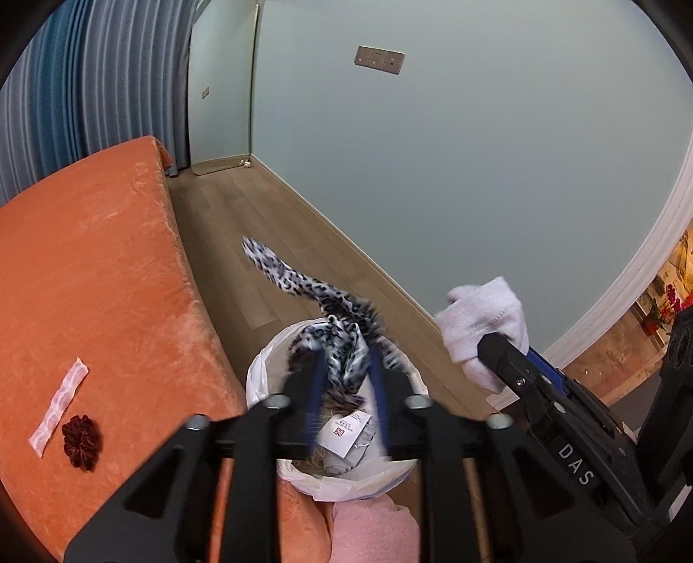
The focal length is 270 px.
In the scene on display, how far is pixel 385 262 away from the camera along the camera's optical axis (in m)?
1.17

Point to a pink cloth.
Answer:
(373, 533)

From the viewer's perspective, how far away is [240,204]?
1.48 meters

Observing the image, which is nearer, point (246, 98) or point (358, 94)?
point (358, 94)

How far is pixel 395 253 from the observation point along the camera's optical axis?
110.9 cm

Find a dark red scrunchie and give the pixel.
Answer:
(81, 442)

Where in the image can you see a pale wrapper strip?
(59, 407)

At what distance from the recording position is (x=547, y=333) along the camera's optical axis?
27.02 inches

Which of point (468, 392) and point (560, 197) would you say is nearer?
point (560, 197)

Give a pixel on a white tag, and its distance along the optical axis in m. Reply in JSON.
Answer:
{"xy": [347, 433], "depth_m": 0.444}

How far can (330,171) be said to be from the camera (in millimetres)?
1237

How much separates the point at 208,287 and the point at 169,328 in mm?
713

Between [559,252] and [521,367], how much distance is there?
2.373 ft

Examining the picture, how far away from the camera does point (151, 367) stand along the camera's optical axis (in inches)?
12.06

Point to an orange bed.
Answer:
[100, 269]

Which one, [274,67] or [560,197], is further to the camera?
[274,67]

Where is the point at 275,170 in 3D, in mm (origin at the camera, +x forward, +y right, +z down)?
(1653, -485, -752)

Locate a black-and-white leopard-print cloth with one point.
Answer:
(299, 282)

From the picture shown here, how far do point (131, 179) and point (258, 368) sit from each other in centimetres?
84.7

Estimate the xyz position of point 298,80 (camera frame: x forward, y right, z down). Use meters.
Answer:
(1.142, -0.267, -1.100)

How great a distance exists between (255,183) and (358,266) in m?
0.99

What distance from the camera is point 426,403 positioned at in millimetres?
81

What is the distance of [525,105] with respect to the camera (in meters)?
0.49
